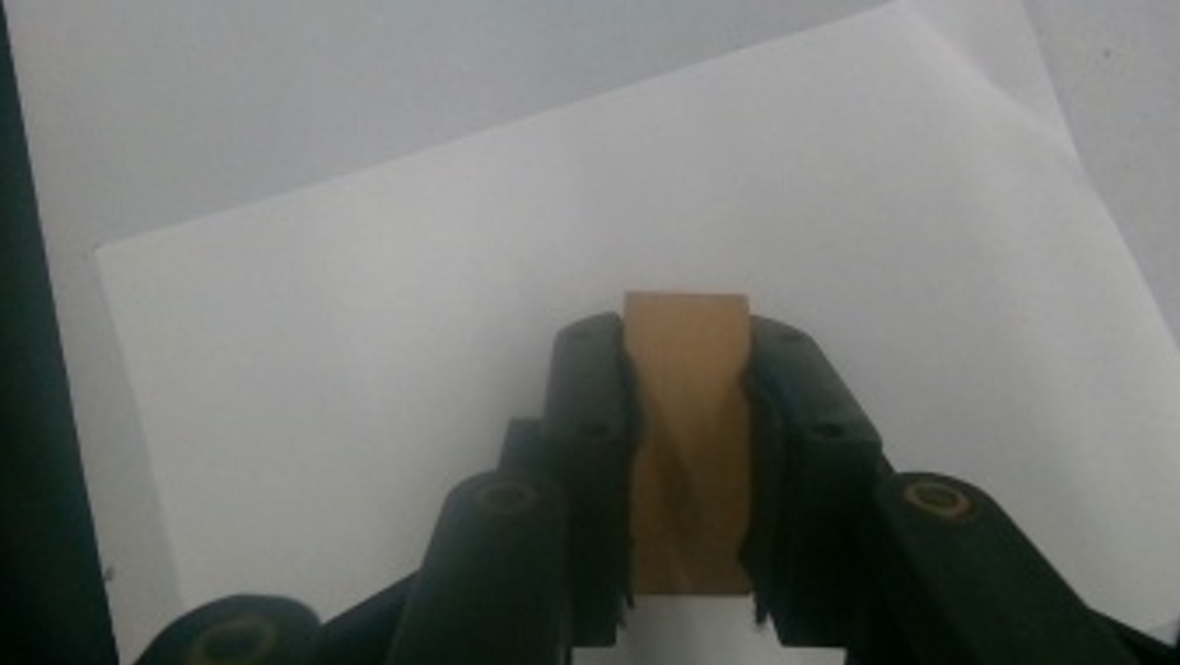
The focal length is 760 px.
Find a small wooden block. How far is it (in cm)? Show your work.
Location: (684, 330)
Edges: (686, 295), (686, 593)
Span in pixels = 593 − 295 = 298 px
True span ≈ 3.6 cm
Depth = focal length × true span / span in pixels = 760 × 3.6 / 298 = 9.2 cm
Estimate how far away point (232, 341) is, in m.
0.112
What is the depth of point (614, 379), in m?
0.085
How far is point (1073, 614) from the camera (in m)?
0.057
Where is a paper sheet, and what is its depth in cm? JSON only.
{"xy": [835, 176], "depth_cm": 11.9}
